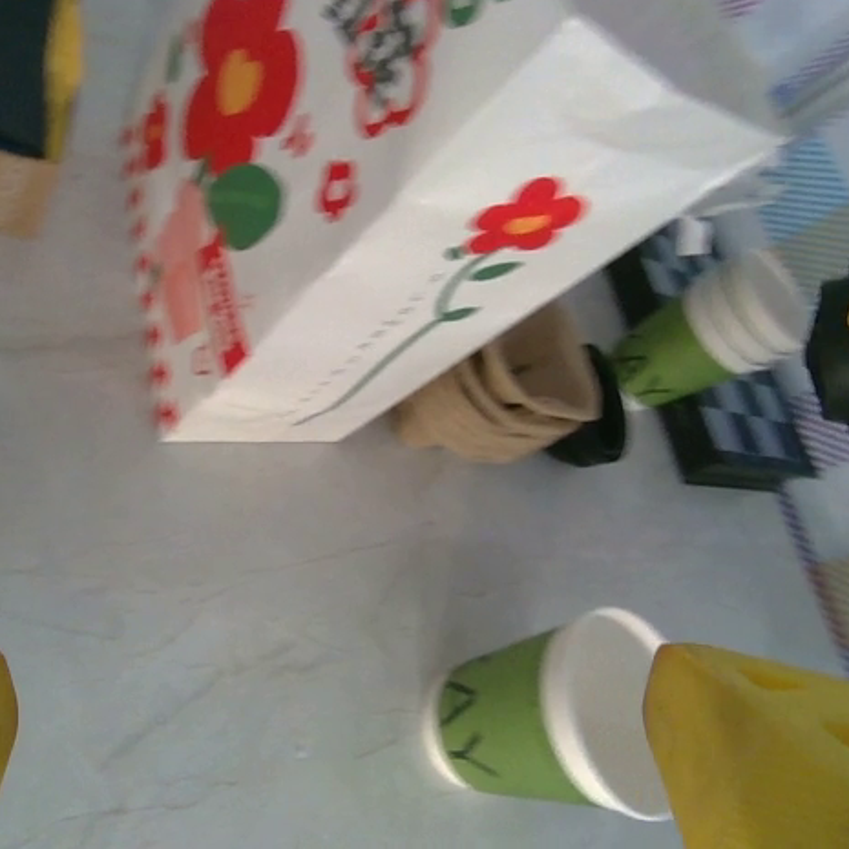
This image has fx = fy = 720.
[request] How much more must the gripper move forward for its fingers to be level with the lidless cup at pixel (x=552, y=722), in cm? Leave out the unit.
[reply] 14.4
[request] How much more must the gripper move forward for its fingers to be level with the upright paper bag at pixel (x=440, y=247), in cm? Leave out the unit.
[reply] 17.9
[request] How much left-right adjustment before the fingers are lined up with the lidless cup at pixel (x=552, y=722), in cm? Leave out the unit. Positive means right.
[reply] 9.6
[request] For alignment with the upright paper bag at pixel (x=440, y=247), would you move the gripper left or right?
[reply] right
